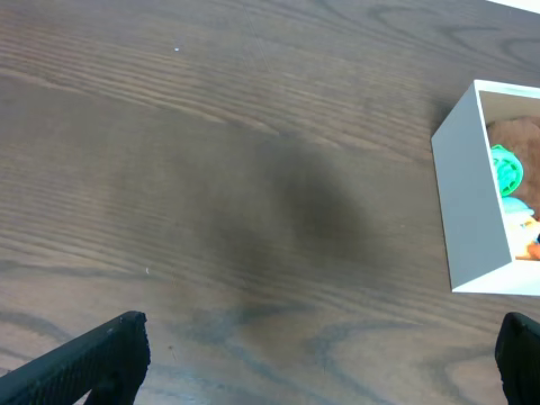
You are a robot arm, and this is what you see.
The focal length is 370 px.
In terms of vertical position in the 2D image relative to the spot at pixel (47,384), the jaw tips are further up.
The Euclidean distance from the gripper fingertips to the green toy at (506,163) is 316 millimeters.
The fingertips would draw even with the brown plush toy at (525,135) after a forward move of 284 millimeters.
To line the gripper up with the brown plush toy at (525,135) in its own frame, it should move 207 millimeters right and 26 millimeters down.
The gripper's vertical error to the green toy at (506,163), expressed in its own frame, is 46 millimeters down.
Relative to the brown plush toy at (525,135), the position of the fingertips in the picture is lower.
